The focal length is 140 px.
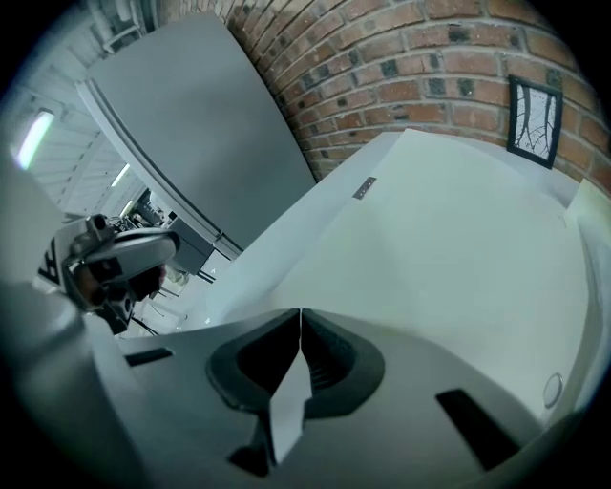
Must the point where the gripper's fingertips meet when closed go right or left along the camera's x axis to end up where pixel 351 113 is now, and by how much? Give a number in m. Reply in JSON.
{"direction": "right", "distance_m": 0.159}

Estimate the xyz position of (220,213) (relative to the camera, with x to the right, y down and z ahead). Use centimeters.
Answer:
(-32.0, -10.2, 49.9)

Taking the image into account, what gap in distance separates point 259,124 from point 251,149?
10.4 cm

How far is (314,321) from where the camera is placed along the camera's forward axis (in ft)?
0.277

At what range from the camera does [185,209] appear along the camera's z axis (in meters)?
0.418

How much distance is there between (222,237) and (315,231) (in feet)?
1.572

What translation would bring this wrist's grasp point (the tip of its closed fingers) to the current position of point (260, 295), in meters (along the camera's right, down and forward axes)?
(-0.052, 0.021, 0.075)

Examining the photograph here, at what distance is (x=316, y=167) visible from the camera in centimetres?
72.0

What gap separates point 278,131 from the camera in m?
0.500

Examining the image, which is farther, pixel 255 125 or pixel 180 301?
pixel 180 301

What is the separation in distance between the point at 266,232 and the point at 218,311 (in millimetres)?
162

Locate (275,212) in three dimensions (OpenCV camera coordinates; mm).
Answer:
(-131, -127, 643)

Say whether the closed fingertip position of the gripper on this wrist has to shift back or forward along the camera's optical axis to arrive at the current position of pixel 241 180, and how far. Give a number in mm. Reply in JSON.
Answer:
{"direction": "forward", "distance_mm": 395}

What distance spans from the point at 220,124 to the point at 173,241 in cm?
49.8

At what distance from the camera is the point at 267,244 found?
9.51 inches

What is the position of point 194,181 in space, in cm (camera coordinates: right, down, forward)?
(-37.6, -20.0, 40.4)

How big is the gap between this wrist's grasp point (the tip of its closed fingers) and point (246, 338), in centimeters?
5.2

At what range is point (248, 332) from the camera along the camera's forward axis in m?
0.063

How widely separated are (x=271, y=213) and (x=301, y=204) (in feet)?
1.292

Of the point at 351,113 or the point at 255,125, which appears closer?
the point at 351,113

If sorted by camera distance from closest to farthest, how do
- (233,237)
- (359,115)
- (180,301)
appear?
(359,115) → (233,237) → (180,301)

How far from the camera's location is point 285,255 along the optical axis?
205 millimetres

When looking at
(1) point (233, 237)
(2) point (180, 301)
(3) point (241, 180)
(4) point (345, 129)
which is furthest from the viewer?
(2) point (180, 301)

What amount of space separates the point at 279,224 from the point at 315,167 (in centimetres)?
59.9

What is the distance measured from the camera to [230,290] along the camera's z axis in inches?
8.50

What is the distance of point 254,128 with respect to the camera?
0.445 m

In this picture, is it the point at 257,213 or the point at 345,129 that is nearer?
the point at 345,129
